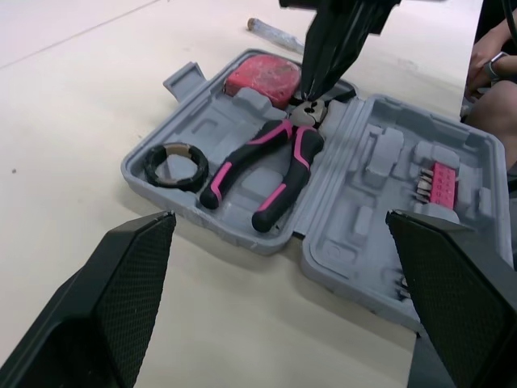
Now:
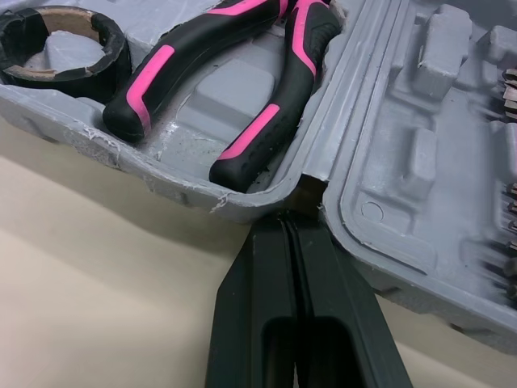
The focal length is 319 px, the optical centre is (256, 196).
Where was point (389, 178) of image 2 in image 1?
[343, 233]
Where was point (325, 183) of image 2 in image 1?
[304, 235]
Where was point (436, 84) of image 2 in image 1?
[376, 179]
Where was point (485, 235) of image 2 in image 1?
[396, 266]
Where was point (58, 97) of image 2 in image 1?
[180, 192]
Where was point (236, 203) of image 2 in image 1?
[261, 244]
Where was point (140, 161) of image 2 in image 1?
[216, 222]
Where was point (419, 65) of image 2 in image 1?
[366, 168]
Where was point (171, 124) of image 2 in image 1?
[228, 204]
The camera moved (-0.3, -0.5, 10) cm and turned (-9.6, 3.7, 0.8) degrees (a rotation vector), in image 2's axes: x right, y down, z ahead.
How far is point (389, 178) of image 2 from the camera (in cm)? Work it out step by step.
Same point in image 1: (343, 233)
Lens distortion: small
With the camera's turn undone = (343, 233) rotated by (9.6, -3.7, -0.8) degrees = (321, 178)
Shift in x = 321 − 389 = -68 px
Pixels from centre = 321 − 256 = 65 px
Depth = (focal length × move right − pixels from centre × move ahead) ÷ shift = (319 × (-0.3) − 65 × 10) ÷ (-68) = (-95.7 − 650) ÷ (-68) = -745.7 ÷ (-68) = 11.0 cm
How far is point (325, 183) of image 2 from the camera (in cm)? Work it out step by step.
Same point in image 1: (304, 235)
Lens distortion: small
With the camera's turn undone = (304, 235) rotated by (9.6, -3.7, -0.8) degrees = (283, 181)
Shift in x = 283 − 325 = -42 px
Pixels from centre = 283 − 256 = 27 px
Depth = (focal length × move right − pixels from centre × move ahead) ÷ shift = (319 × (-0.3) − 27 × 10) ÷ (-42) = (-95.7 − 270) ÷ (-42) = -365.7 ÷ (-42) = 8.7 cm
